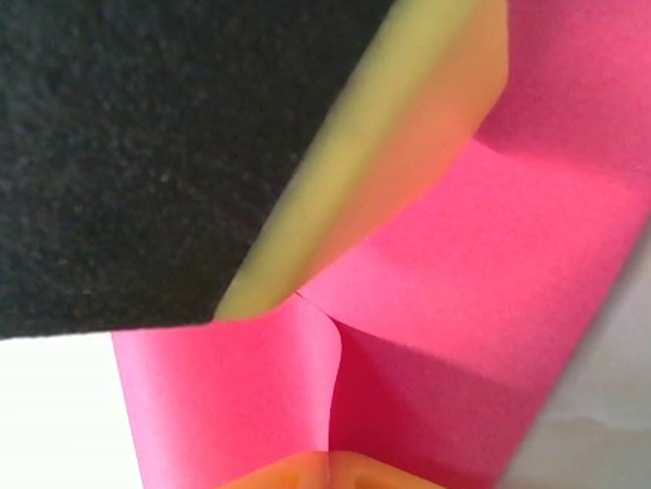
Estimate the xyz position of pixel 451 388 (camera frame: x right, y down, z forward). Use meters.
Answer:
(0.018, 0.021, 0.085)

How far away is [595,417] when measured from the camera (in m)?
0.077

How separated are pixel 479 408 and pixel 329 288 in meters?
0.029

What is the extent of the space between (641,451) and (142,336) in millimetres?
86

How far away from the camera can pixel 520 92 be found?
0.260 feet

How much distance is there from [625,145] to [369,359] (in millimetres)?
46

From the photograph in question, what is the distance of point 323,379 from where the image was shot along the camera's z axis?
95 mm

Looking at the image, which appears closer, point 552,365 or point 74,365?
point 552,365

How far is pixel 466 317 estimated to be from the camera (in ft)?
0.275

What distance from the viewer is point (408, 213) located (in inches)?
3.46

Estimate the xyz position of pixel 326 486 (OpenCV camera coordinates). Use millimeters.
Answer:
(0, 31, 77)

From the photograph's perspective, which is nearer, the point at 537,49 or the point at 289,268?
the point at 289,268

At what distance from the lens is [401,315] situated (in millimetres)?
88

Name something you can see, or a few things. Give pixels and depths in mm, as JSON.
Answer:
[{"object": "paper", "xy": [572, 190], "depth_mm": 78}]

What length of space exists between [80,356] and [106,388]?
10 mm

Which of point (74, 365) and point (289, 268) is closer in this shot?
point (289, 268)

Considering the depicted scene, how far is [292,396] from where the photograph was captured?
98 mm

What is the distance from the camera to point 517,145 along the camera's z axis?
0.080m
